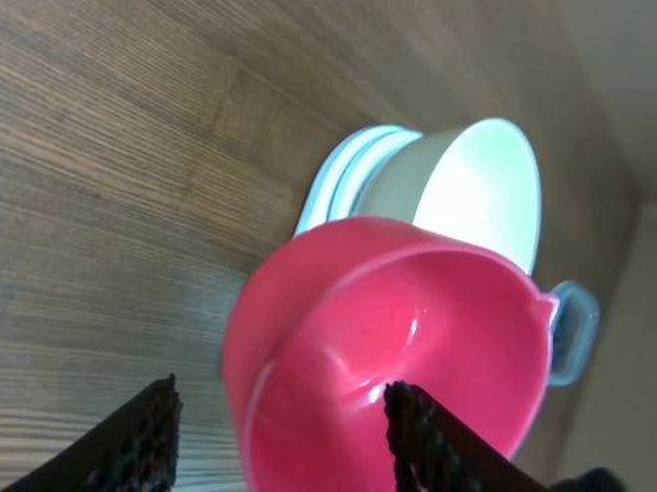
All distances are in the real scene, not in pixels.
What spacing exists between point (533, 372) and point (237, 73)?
221mm

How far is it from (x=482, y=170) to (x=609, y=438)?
80.9cm

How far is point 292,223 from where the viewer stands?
31.1cm

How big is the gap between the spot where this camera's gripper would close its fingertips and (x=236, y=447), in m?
0.25

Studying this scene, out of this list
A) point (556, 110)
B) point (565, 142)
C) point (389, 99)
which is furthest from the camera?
point (565, 142)

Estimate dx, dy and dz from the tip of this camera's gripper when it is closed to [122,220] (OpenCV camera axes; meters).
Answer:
(-0.102, -0.048, 0.135)

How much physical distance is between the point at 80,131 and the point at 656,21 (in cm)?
58.4

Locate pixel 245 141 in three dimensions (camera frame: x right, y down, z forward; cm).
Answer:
(-5.2, -6.5, 27.4)

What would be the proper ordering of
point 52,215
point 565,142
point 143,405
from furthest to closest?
point 565,142
point 52,215
point 143,405

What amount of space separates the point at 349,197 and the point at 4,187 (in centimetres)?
18.8

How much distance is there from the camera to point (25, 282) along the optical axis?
202 mm

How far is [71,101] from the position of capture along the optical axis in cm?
20.2

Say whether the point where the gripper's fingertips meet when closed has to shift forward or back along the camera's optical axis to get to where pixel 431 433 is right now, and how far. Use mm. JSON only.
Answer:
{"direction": "back", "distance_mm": 19}

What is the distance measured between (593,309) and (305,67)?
51.1 cm

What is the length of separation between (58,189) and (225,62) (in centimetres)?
11.7

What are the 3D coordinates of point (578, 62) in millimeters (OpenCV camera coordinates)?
(317, -235, 590)

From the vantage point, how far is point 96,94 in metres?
0.21

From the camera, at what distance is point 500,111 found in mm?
481

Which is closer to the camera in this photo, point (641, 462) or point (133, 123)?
point (133, 123)

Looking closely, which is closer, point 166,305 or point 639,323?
point 166,305

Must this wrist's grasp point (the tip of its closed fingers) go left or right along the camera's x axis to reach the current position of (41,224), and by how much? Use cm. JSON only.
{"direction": "left", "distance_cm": 13.0}

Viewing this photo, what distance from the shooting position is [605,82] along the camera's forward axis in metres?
0.62

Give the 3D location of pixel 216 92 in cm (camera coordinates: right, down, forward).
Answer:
(-6.5, -9.0, 25.4)

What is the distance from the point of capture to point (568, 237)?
0.69m

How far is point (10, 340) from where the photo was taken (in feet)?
0.66

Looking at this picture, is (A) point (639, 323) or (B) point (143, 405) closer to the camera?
(B) point (143, 405)

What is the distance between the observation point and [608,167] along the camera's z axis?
0.75 meters
